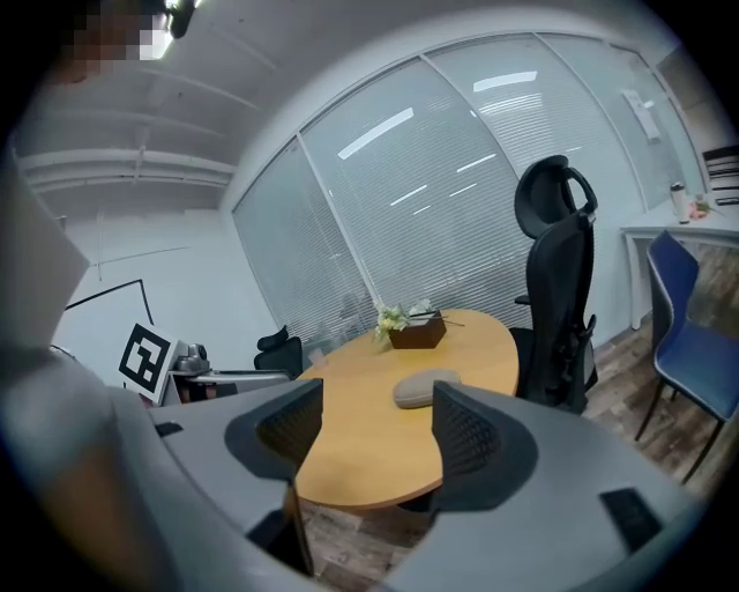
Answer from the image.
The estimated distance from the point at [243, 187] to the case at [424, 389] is 211.5 centimeters.
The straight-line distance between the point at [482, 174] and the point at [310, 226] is 115.7 centimeters.
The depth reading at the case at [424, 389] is 35.1 centimeters.
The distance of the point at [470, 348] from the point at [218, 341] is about 177.9 centimeters.
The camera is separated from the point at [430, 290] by 101.6 centimeters.
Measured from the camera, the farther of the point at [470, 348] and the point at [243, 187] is the point at [243, 187].
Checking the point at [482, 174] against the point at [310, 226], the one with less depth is the point at [482, 174].
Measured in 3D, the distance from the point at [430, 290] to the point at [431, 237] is 31.1 centimeters.
